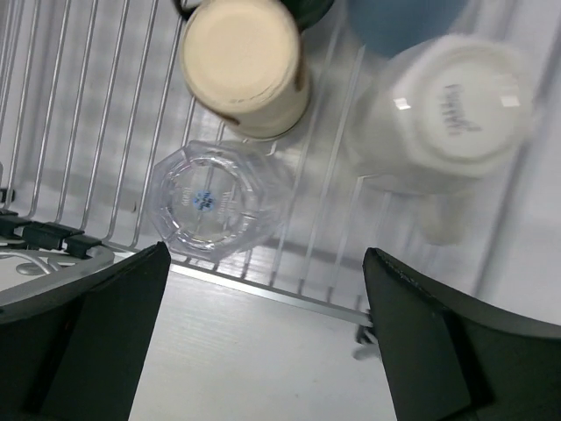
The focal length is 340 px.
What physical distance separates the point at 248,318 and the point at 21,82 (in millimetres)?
313

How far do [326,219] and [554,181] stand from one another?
197 millimetres

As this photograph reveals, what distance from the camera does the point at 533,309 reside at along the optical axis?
30.4cm

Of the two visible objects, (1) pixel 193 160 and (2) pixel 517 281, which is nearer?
(1) pixel 193 160

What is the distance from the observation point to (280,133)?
25.7cm

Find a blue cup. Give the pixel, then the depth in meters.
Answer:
[403, 22], 0.201 meters

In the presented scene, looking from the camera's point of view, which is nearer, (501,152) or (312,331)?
(501,152)

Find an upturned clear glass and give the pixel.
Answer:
[213,203]

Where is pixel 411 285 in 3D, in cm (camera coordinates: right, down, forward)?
(3.9, 2.1, 10.0)

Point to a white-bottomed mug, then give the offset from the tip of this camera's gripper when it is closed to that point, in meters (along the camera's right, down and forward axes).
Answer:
(451, 110), offset (0.079, -0.061, -0.006)

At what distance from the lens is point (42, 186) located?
0.334m

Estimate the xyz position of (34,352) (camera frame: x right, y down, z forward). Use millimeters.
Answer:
(-50, 28, 69)

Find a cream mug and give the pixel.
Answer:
(245, 63)

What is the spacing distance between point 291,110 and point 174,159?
3.22 inches

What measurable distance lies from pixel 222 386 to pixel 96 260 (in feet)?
0.624

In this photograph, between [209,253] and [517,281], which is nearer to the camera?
[209,253]

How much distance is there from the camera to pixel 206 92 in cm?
18.1

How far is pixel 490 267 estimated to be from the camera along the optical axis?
0.303 m

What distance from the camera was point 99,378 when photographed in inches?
3.71

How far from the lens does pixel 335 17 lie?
0.293 meters

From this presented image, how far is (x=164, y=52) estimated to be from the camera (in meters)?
0.310
